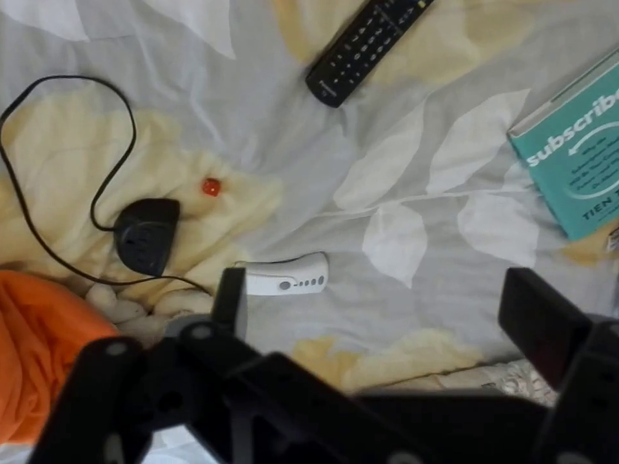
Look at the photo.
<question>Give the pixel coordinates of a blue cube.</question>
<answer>This image doesn't seem to have a blue cube in it.</answer>
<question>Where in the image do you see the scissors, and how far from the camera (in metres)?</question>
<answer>No scissors in view, so I can't say.</answer>
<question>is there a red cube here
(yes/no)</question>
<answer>yes</answer>
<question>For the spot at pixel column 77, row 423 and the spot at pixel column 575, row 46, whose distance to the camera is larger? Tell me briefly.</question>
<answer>The spot at pixel column 575, row 46 is further.</answer>
